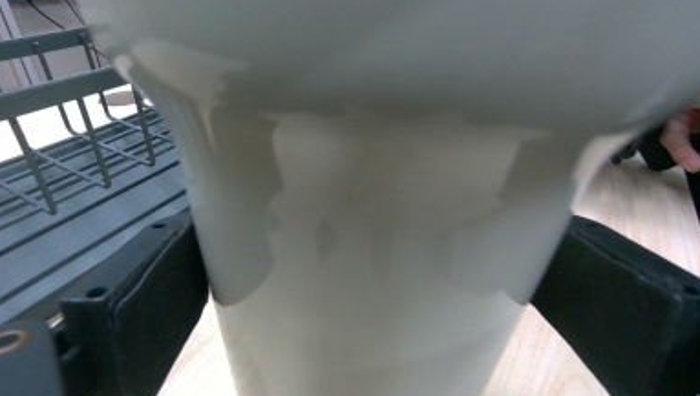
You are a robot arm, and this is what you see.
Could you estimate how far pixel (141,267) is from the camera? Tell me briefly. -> 6.9 cm.
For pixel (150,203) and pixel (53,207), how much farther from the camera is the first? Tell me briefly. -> I'd say 4.1 cm.
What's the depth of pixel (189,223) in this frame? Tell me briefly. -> Close to 8.6 cm.
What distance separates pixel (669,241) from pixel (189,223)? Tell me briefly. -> It comes to 29.4 cm.
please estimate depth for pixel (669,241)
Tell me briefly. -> Pixel (669,241) sits about 25.7 cm away.
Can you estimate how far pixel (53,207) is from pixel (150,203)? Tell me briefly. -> Close to 5.0 cm.
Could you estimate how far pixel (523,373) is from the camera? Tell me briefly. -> 17.4 cm, roughly.
